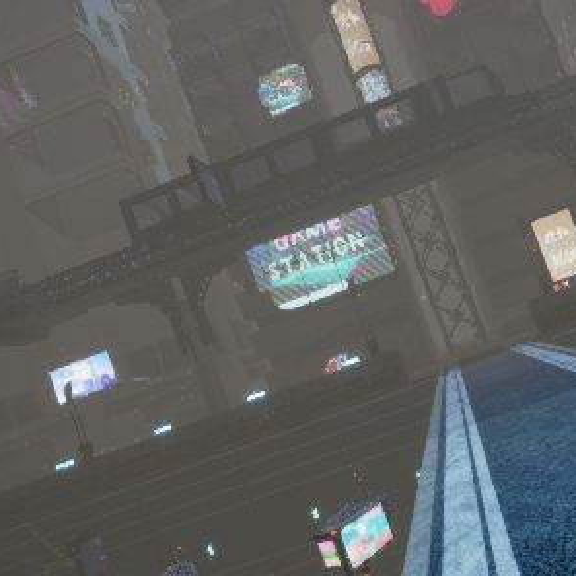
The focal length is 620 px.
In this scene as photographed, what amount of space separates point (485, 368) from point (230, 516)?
17334 mm

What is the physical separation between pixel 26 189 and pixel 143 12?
35966 mm

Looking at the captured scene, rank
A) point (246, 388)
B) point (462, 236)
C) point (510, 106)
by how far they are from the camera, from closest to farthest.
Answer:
point (510, 106) → point (462, 236) → point (246, 388)

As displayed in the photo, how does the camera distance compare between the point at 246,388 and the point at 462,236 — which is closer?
the point at 462,236

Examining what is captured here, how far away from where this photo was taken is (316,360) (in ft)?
146

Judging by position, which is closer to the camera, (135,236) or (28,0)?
(135,236)

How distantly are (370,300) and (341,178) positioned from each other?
12.0 m

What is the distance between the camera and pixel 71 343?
5778 cm

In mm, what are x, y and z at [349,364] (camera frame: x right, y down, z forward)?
(3732, 4434, 35429)

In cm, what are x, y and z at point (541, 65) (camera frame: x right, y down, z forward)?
(1733, -1510, 4033)

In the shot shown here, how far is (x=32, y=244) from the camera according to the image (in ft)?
183

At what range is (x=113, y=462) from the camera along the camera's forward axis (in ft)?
122

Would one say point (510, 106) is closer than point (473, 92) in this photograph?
Yes

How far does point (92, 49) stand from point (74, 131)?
792 centimetres

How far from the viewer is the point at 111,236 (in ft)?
178

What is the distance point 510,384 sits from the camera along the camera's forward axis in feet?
55.4

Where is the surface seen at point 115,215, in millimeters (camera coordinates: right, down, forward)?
(-13478, -5878, 54884)

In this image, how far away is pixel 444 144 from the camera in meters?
33.4

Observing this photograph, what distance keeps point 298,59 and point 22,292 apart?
2503cm

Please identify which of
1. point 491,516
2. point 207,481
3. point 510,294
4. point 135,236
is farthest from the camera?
point 510,294

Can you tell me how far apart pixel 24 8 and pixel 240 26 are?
22573 mm

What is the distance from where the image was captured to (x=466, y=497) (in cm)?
770

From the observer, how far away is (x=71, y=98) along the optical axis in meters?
55.9
